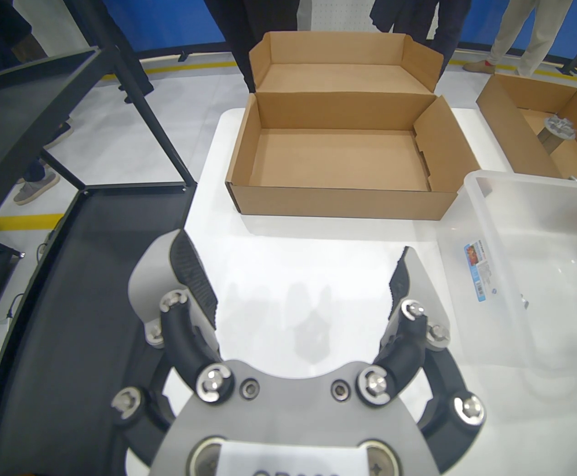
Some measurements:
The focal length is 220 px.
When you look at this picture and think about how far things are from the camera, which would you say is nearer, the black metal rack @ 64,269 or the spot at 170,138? black metal rack @ 64,269
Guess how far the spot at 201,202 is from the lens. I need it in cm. 33.6
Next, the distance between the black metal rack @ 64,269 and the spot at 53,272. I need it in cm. 3.3
